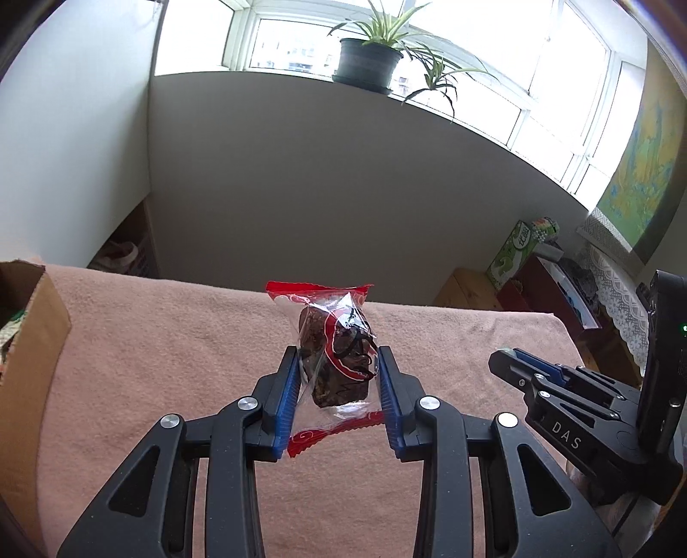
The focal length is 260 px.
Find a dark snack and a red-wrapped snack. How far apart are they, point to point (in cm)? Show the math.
Dark snack: pixel (342, 372), depth: about 10.0 cm
Red-wrapped snack: pixel (337, 349), depth: about 10.4 cm
Difference across the image: about 0.9 cm
Depth difference = 10.4 - 10.0 = 0.4 cm
Straight-line distance = sqrt(difference across the image^2 + depth difference^2) = sqrt(0.9^2 + 0.4^2) = 1.0 cm
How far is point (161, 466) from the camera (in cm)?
4.4
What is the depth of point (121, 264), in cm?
50.5
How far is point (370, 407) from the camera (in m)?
0.102
